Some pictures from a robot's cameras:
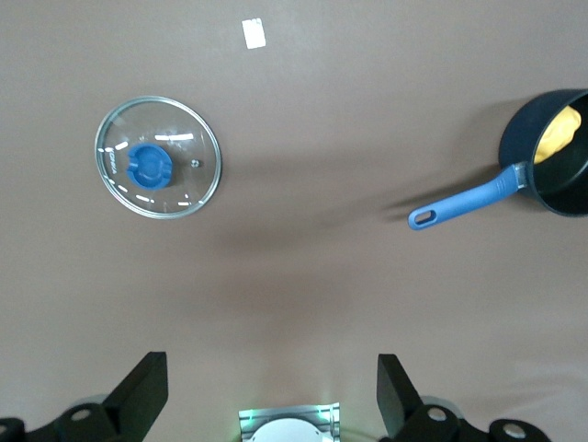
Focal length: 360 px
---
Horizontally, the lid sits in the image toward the left.
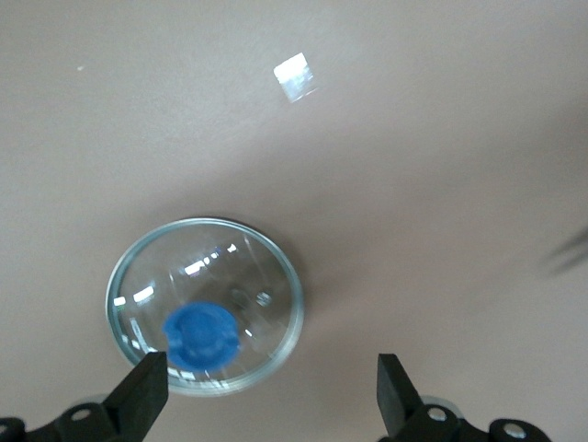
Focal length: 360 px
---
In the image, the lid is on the left.
